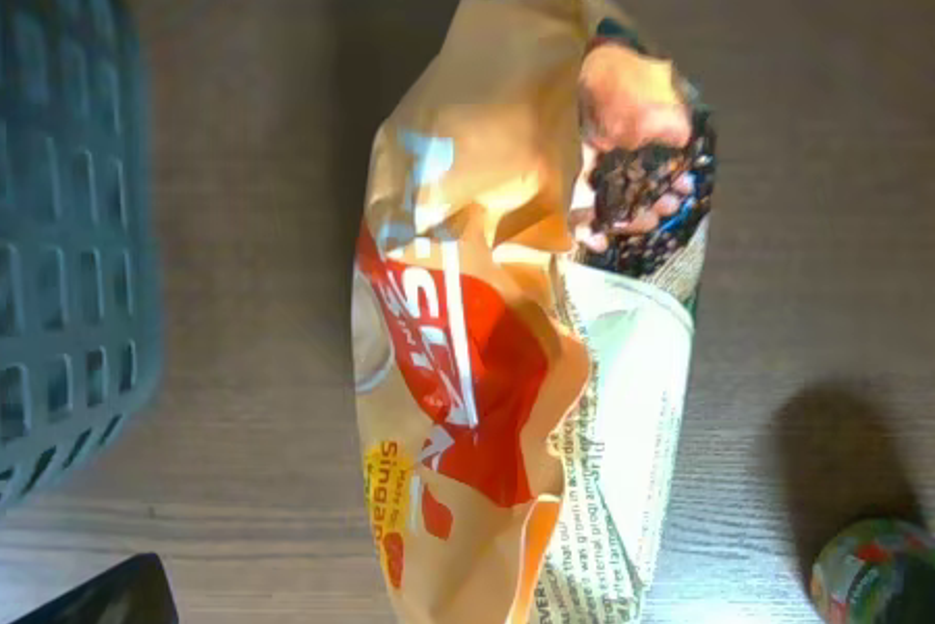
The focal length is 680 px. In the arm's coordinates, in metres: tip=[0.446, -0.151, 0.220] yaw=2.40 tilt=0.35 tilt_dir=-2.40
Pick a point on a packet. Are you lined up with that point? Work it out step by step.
Packet: pixel (535, 231)
Going straight down, the gripper lands at: (523, 463)
Error right in the image ≈ 0.003 m
Error up in the image ≈ 0.059 m
Image right, in the arm's axes = (cos(yaw), sin(yaw)) = (cos(2.40), sin(2.40)) = (-0.737, 0.675)
Image up, in the arm's axes = (-sin(yaw), cos(yaw)) = (-0.675, -0.737)
Move = error right × image right + error up × image up = 0.003 × (-0.737, 0.675) + 0.059 × (-0.675, -0.737) = (-0.042, -0.041) m
Goal = tip + move = (0.446, -0.151) + (-0.042, -0.041) = (0.404, -0.192) m
Length of the move = √((-0.042)² + (-0.041)²) = 0.059 m
Lined up (within 0.02 m)? 0.059 ≥ 0.02, so no
